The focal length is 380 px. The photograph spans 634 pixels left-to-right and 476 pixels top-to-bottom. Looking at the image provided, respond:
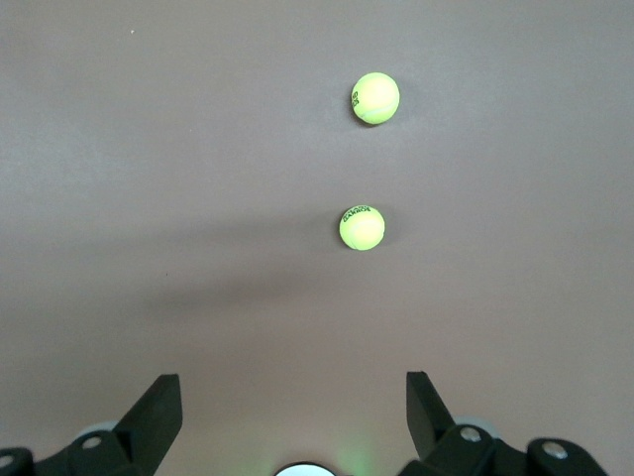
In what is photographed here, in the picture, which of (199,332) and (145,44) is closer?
(145,44)

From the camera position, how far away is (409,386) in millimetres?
154

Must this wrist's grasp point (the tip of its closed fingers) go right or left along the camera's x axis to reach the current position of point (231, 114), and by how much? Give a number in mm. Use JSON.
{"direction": "left", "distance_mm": 123}

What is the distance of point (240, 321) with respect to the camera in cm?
65.1

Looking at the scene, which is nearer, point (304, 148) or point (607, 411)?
point (304, 148)

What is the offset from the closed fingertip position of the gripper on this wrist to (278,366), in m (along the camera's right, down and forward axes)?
(-0.060, 0.162, 0.505)

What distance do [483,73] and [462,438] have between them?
591 mm

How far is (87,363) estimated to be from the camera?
2.192 ft

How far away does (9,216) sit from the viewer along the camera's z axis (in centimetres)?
61.4

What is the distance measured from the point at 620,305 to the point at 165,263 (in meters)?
0.77

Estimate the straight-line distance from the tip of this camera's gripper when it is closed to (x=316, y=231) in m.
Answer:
0.46

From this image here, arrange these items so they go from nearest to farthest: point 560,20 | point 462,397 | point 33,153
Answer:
point 560,20 → point 33,153 → point 462,397

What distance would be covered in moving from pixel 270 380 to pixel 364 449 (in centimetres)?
22.1

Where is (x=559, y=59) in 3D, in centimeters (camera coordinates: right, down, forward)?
(35.6, -26.6, 56.3)

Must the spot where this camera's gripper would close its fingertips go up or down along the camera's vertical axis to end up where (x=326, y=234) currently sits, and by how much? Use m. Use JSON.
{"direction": "up", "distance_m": 0.068}

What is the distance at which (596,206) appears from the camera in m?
0.61

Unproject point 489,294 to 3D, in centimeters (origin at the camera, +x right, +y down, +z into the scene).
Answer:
(28.5, 9.1, 64.0)

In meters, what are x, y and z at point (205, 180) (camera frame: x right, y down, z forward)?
(-0.179, -0.092, 0.602)

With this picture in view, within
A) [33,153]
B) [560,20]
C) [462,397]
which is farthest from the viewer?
[462,397]

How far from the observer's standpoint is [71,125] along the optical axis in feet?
1.92

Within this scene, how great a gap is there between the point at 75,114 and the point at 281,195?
13.30 inches

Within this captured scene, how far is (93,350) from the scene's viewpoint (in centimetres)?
66.3

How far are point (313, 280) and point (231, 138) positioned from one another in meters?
0.26

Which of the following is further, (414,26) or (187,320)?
(187,320)

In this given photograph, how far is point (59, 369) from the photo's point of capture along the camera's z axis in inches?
26.39

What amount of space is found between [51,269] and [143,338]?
18.9cm

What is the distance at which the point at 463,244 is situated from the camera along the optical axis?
24.50 inches
